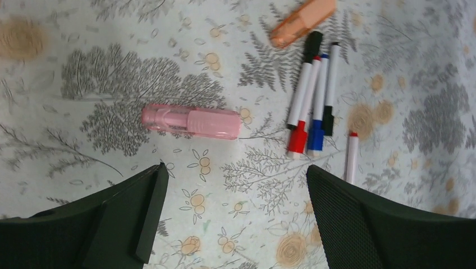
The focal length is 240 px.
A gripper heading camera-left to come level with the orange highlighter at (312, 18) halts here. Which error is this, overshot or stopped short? overshot
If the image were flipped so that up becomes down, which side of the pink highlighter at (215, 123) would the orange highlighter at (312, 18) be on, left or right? right
